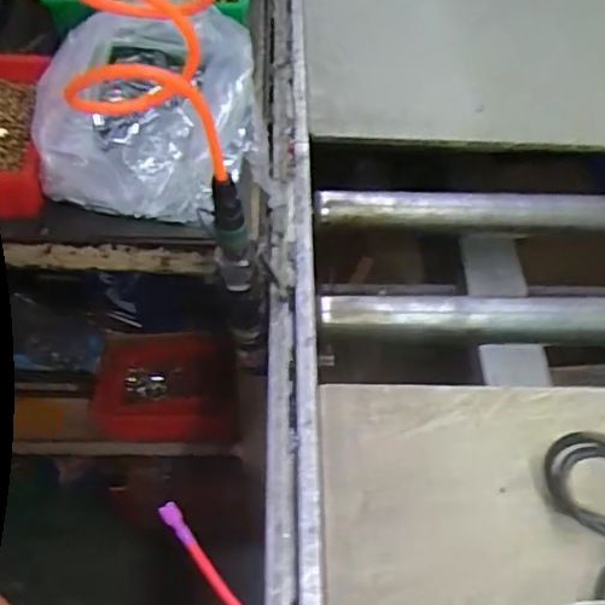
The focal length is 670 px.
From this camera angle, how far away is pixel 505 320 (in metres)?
0.668

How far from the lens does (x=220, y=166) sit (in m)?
0.494

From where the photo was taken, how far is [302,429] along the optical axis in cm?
55.6

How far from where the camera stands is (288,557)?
49.5cm

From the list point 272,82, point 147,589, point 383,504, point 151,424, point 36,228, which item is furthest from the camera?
point 147,589

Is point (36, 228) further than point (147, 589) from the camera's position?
No

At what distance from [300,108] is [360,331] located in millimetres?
303

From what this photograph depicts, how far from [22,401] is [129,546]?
0.371 meters

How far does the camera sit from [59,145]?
63.5 cm

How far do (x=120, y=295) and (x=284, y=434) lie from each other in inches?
20.10

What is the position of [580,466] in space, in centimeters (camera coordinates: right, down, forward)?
(22.3, 13.2, 54.1)

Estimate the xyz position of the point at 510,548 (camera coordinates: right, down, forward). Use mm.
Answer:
(156, 185, 506)

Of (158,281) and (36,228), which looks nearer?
(36,228)

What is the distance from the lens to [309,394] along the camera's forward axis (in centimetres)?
57.7

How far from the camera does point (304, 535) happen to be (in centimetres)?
50.4

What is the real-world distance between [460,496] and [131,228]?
0.393 meters

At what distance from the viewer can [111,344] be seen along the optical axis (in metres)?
0.977

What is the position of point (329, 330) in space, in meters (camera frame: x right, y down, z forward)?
(0.026, 0.028, 0.669)

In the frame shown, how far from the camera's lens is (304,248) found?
670 millimetres

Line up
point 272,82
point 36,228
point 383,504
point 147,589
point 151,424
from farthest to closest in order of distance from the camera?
1. point 147,589
2. point 151,424
3. point 272,82
4. point 36,228
5. point 383,504

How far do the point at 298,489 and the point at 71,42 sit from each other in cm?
49.0

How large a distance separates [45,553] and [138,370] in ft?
1.595
